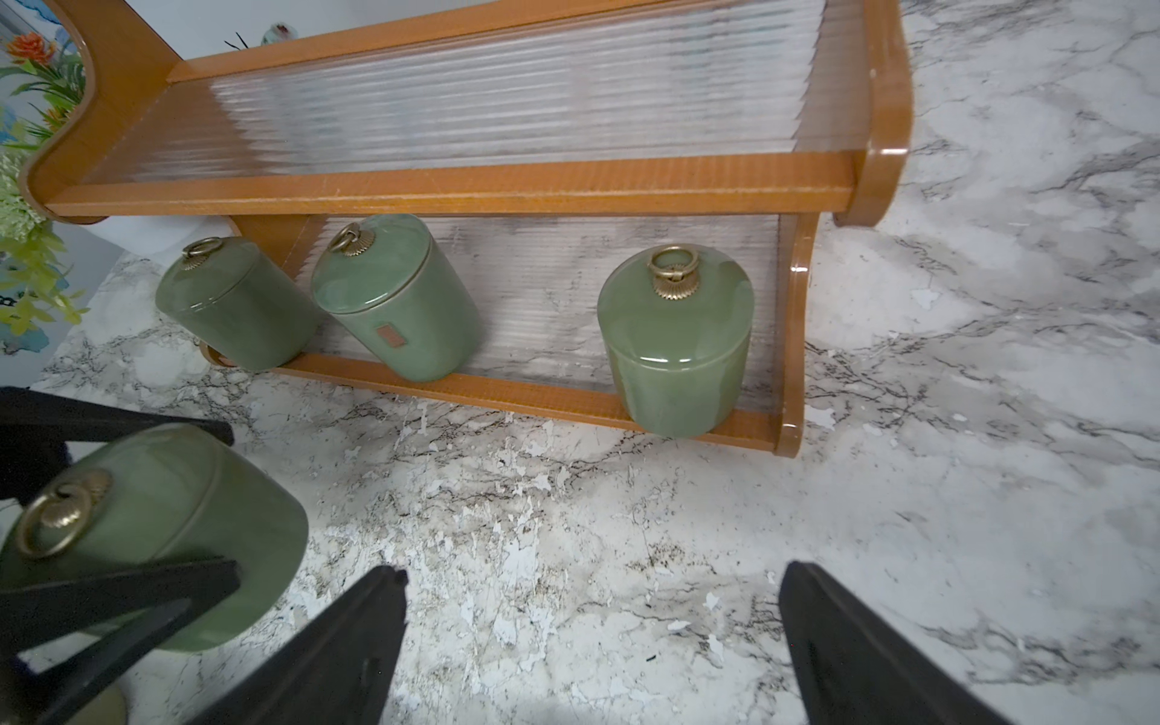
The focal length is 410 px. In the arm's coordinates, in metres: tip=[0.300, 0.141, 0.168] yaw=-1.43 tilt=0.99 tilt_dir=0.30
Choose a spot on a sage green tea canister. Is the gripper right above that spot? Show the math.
Sage green tea canister: at (674, 306)
Where the gripper would land: (656, 599)
Offset right in the picture ≈ 0.025 m
Offset up in the picture ≈ 0.111 m
Picture right, in the arm's axes = (cos(yaw), sin(yaw)) = (cos(-1.43), sin(-1.43)) = (0.140, -0.990)
Picture up, in the arm's axes = (-sin(yaw), cos(yaw)) = (0.990, 0.140)
Move = offset right * picture right + offset up * picture up = 0.025 * (0.140, -0.990) + 0.111 * (0.990, 0.140) = (0.113, -0.009) m
New position = tip + move = (0.300, 0.141) + (0.113, -0.009) = (0.413, 0.132) m
Distance to move = sqrt(0.113^2 + (-0.009)^2) = 0.113 m
Lined up (within 0.02 m)? 0.113 >= 0.02, so no
